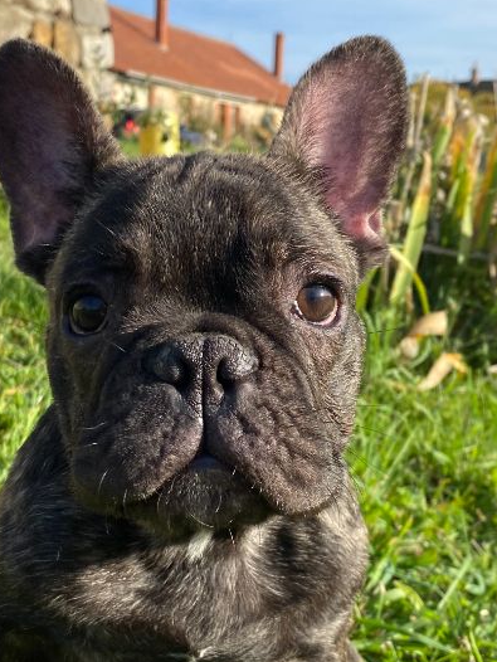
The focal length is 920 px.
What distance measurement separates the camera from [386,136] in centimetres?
275

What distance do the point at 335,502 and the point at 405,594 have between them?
46.7 inches

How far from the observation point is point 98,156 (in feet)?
8.84

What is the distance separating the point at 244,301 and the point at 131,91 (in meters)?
11.8

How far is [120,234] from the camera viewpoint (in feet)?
7.10

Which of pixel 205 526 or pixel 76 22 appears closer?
pixel 205 526

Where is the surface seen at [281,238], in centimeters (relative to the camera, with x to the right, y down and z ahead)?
(8, -22, 222)

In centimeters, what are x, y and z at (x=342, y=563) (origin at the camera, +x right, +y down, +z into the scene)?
(25, 60, 236)

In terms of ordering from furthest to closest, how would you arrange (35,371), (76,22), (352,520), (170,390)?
(76,22) > (35,371) > (352,520) > (170,390)

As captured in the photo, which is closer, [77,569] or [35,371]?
[77,569]

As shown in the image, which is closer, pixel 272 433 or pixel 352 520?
pixel 272 433

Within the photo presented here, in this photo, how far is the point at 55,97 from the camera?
259 cm

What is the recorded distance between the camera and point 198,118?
20.2 m

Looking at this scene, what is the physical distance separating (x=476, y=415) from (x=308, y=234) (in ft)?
10.6

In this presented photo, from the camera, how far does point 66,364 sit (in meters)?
2.27

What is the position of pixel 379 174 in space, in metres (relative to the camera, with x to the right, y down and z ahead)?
(0.39, -0.46, 2.79)

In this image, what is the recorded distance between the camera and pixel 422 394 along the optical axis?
216 inches

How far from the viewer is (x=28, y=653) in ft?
7.35

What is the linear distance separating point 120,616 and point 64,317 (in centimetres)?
74

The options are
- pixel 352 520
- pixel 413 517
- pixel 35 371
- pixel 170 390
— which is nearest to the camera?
pixel 170 390

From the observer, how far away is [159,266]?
215cm

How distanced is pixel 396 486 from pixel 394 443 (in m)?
0.37

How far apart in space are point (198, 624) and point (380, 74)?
1.61m
